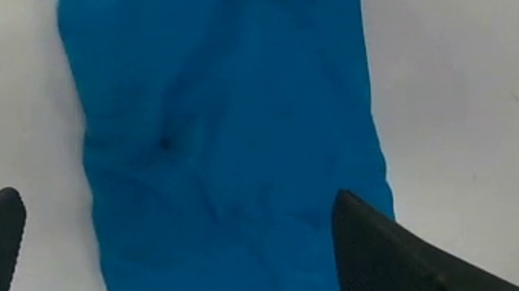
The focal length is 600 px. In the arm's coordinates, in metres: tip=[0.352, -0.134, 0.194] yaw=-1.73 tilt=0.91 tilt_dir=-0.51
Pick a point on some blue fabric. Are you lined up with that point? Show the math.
Blue fabric: at (219, 65)
Where the gripper would land if it went straight down: (45, 149)
Gap right in the picture ≈ 0.095 m
Gap up in the picture ≈ 0.047 m
Picture right, in the arm's axes = (cos(yaw), sin(yaw)) = (cos(-1.73), sin(-1.73)) = (-0.159, -0.987)
Picture up, in the arm's axes = (-sin(yaw), cos(yaw)) = (0.987, -0.159)
Move = gap right × picture right + gap up × picture up = 0.095 × (-0.159, -0.987) + 0.047 × (0.987, -0.159) = (0.031, -0.101) m
Goal = tip + move = (0.352, -0.134) + (0.031, -0.101) = (0.383, -0.235) m
Length of the move = √(0.031² + (-0.101)²) = 0.106 m
Lined up (within 0.02 m)? 0.106 ≥ 0.02, so no
